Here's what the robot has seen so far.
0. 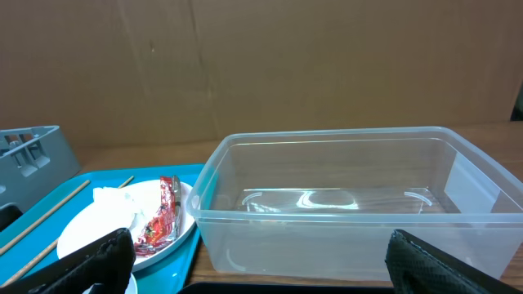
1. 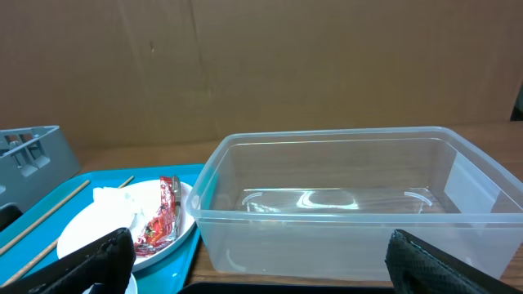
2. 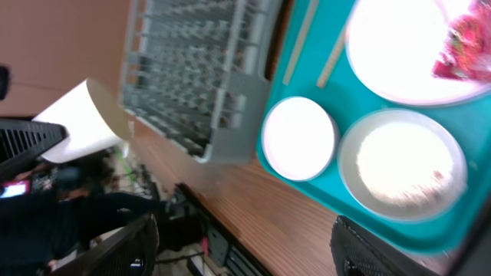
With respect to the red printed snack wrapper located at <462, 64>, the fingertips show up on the left side of the frame.
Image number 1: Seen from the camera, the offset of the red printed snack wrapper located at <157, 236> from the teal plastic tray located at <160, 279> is 0.020 metres to the left, 0.035 metres up and 0.043 metres forward.
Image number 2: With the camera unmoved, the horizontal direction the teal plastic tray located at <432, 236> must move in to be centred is left.
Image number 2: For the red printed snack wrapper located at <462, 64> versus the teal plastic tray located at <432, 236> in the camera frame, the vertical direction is up.
